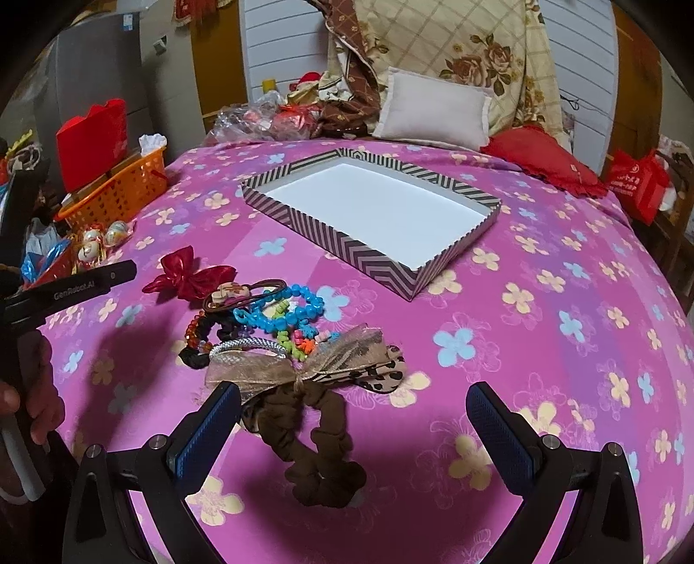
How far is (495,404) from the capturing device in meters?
0.087

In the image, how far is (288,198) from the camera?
0.387 m

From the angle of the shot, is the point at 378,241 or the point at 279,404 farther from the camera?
the point at 378,241

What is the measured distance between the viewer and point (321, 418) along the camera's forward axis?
0.507ft

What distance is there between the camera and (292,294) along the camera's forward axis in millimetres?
245

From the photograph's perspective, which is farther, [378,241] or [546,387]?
[378,241]

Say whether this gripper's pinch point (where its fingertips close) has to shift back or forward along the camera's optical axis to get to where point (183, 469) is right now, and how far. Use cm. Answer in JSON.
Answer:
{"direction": "back", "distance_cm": 7.3}

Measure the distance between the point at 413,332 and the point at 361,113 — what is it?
2.881 ft

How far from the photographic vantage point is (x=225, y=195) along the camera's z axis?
412 millimetres

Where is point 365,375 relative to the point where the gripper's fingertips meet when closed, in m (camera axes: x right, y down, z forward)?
(0.010, 0.007, 0.040)

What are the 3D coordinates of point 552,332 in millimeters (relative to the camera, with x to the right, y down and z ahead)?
(196, 24, 204)

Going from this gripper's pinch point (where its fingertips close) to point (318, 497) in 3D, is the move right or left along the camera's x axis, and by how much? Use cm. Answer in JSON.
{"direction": "left", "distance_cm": 1.9}

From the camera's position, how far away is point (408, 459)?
14.7cm

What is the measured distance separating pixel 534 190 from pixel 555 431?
21.13 inches

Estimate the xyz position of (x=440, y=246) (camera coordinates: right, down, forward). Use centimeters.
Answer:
(10.5, -7.2, 29.1)

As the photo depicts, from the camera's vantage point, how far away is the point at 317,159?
0.442m

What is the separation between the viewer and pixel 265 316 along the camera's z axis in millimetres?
223

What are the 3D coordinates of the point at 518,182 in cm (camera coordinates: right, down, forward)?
(38.7, -28.7, 47.1)

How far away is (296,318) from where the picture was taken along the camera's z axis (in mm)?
209

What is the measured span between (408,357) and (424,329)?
32 millimetres

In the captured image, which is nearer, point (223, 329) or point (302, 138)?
point (223, 329)

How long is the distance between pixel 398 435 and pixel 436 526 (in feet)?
0.224

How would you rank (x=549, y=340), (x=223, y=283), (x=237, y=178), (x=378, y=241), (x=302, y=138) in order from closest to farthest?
(x=549, y=340) → (x=223, y=283) → (x=378, y=241) → (x=237, y=178) → (x=302, y=138)

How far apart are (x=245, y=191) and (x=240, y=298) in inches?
9.01

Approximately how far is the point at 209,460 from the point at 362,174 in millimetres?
474

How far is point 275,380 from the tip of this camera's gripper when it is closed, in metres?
0.048

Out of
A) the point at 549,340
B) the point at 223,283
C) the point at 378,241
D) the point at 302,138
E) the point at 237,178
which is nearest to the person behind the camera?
the point at 549,340
